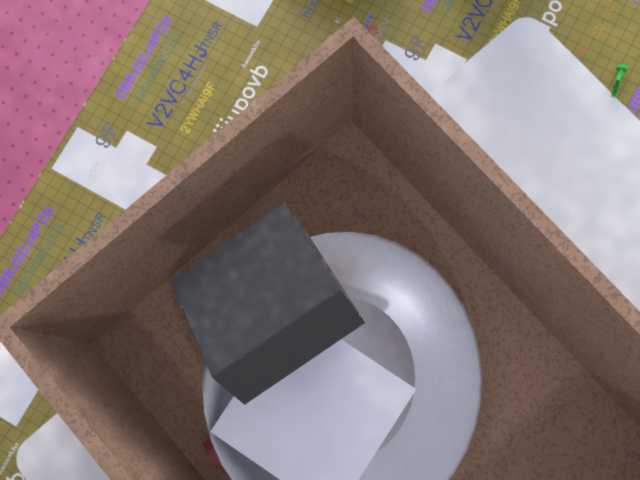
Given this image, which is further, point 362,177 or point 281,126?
point 362,177

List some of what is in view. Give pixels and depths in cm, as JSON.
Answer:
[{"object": "tile", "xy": [318, 417], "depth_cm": 54.8}]

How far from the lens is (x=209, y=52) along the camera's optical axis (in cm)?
71.2

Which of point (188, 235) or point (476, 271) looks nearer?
point (188, 235)

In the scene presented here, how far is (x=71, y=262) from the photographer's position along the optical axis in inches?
19.98

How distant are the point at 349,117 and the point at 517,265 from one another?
188mm

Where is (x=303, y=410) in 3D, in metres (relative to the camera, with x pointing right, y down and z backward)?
(-0.011, 0.114, -0.549)

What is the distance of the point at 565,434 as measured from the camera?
0.64 meters

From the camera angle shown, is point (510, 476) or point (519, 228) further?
point (510, 476)

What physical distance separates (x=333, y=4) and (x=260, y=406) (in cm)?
36.1

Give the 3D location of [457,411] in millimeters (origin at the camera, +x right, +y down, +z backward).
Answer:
(104, 130, -624)

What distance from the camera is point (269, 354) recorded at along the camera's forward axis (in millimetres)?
490

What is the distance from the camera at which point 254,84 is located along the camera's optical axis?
70.5 centimetres

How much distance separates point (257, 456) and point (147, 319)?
0.575 feet

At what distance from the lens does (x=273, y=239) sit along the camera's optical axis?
0.52m

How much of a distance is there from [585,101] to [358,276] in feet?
0.83

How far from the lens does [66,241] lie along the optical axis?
685 millimetres

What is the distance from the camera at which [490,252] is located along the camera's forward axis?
24.82 inches
